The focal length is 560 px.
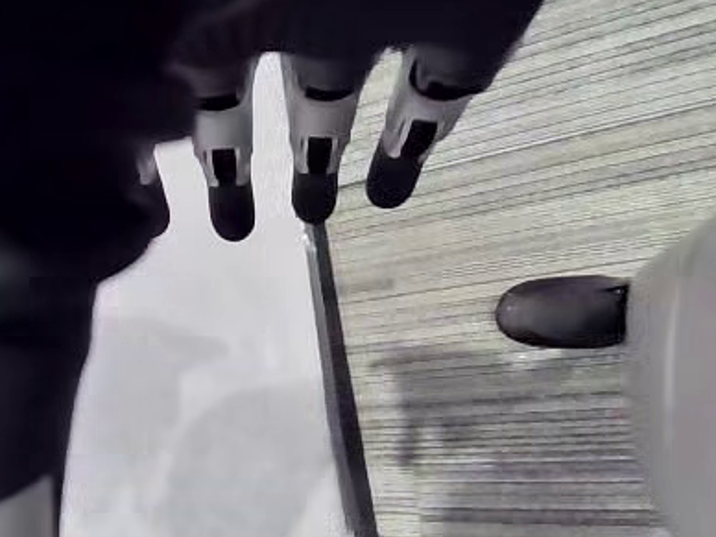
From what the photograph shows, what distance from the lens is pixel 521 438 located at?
0.64 metres

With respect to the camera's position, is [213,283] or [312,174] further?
[213,283]

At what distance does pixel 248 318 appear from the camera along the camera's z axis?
0.53 meters

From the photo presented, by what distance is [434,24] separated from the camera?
0.09 metres

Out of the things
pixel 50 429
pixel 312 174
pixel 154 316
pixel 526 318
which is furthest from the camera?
pixel 526 318

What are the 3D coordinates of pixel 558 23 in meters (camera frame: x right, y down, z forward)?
(0.213, -0.267, 0.704)

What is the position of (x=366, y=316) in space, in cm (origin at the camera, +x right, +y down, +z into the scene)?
(0.9, 6.0, 71.1)

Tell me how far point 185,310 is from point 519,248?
39.8 centimetres

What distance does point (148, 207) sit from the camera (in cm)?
6.5

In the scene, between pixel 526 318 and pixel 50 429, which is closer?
pixel 50 429

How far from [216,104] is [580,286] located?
0.57 m

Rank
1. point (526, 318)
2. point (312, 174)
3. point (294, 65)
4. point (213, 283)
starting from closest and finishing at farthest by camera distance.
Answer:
point (294, 65), point (312, 174), point (213, 283), point (526, 318)

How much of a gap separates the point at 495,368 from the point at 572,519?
6.80 inches

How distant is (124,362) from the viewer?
1.205 ft

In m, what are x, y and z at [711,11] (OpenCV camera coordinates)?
(0.345, -0.252, 0.663)

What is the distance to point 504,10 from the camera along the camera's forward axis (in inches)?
3.45

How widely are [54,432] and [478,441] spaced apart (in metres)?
0.64

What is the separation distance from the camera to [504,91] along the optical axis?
708mm

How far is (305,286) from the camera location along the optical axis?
0.66m

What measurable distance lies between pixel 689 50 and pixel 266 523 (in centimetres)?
62.9

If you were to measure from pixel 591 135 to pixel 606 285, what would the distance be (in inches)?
6.41

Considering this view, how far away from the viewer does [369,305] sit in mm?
711

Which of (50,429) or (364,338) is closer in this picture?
(50,429)
